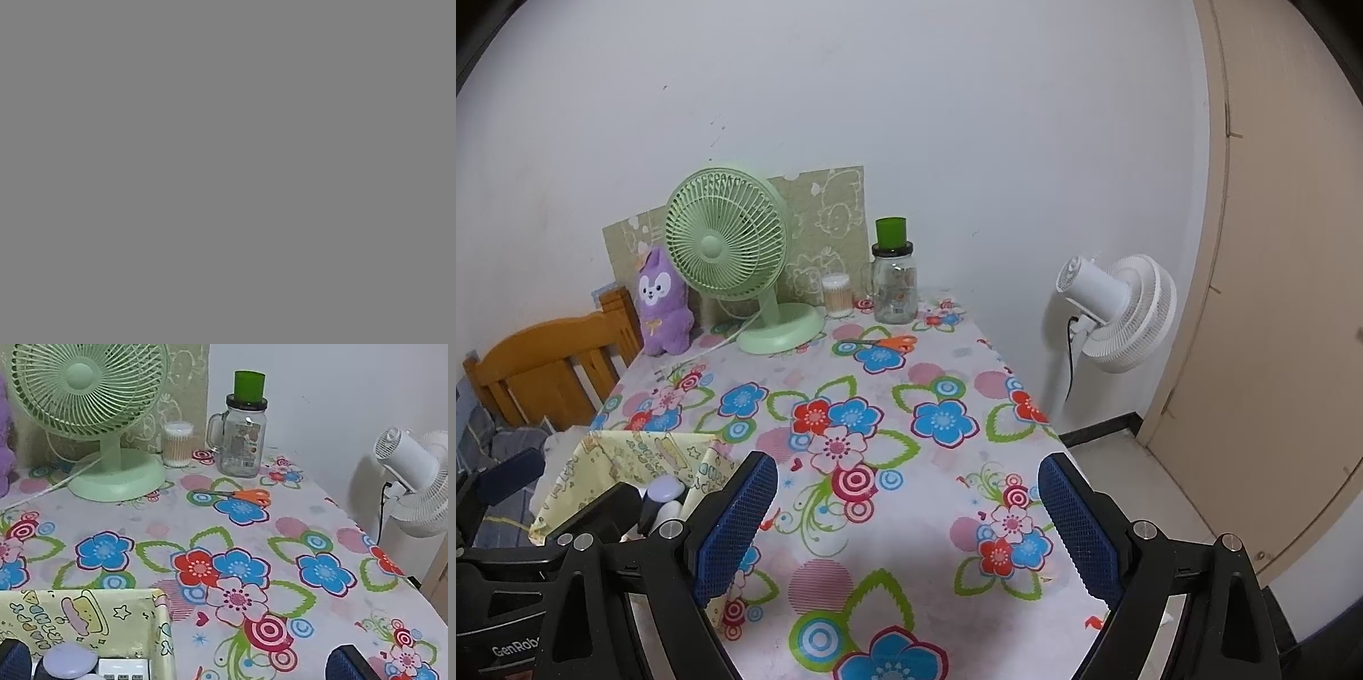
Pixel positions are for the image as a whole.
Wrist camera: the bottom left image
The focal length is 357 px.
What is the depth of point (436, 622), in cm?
35.5
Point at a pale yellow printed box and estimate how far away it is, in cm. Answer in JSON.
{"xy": [80, 608], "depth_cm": 26.8}
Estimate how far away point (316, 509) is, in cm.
55.2
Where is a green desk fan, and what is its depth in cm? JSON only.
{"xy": [94, 397], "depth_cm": 41.6}
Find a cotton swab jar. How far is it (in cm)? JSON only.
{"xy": [178, 443], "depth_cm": 63.4}
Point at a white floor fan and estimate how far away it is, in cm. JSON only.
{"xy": [427, 484], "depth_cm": 68.6}
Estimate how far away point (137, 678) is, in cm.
28.1
